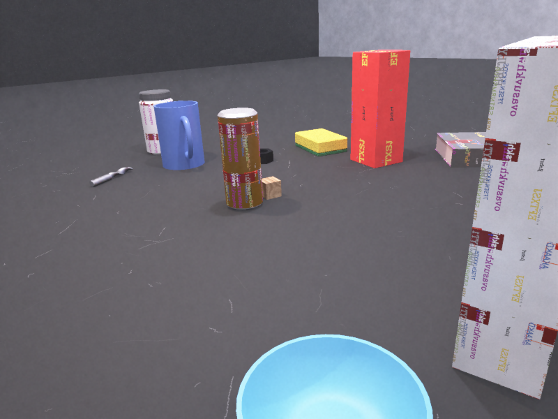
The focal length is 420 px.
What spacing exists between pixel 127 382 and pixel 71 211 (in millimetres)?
385

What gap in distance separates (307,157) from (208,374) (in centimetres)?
57.1

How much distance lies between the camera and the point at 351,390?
0.918ft

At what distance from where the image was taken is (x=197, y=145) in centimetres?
78.6

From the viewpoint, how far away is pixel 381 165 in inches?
29.30

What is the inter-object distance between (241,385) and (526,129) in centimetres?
21.7

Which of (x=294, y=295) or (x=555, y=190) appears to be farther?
(x=294, y=295)

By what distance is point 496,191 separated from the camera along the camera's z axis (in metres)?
0.245

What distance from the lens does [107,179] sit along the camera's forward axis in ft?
2.402

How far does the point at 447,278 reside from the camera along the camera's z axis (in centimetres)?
40.8

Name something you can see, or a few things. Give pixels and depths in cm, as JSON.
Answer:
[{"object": "can", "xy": [240, 158], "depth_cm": 55.6}, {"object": "sponge", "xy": [321, 142], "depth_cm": 81.6}, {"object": "box", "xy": [379, 106], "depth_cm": 69.9}]

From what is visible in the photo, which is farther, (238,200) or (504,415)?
(238,200)

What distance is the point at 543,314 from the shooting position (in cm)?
25.3

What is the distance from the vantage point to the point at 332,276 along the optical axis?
0.422 meters

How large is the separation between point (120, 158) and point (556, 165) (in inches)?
32.23

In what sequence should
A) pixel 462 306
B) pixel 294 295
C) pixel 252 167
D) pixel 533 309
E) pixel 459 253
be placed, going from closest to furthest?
pixel 533 309
pixel 462 306
pixel 294 295
pixel 459 253
pixel 252 167

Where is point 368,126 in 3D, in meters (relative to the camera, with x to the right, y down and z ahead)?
(0.155, -0.143, 0.728)

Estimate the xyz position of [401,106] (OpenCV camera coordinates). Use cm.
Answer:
(20.9, -17.6, 72.2)
